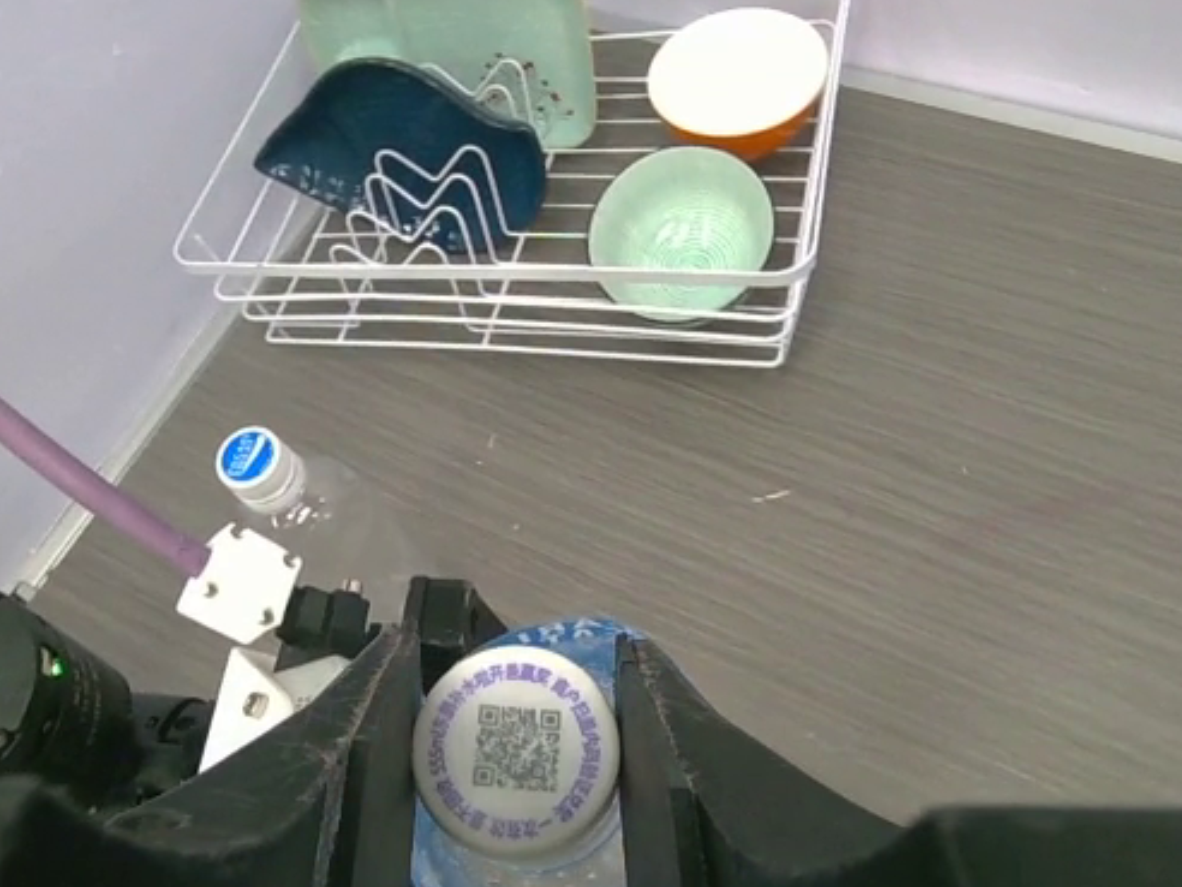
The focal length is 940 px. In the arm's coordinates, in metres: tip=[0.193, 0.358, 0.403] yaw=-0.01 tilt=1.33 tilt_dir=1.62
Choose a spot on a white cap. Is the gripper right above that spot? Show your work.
White cap: pixel (517, 741)
Where the gripper would land: (521, 665)
Offset right in the picture ≈ 0.002 m
Offset up in the picture ≈ -0.015 m
Picture right, in the arm's axes = (cos(yaw), sin(yaw)) = (cos(-0.01), sin(-0.01)) = (1.000, -0.010)
Picture up, in the arm's axes = (-sin(yaw), cos(yaw)) = (0.010, 1.000)
Move = offset right × picture right + offset up × picture up = 0.002 × (1.000, -0.010) + (-0.015) × (0.010, 1.000) = (0.002, -0.015) m
New position = tip + move = (0.193, 0.358) + (0.002, -0.015) = (0.195, 0.343) m
Length of the move = √(0.002² + (-0.015)²) = 0.015 m
Lined up (within 0.02 m)? 0.015 < 0.02, so yes
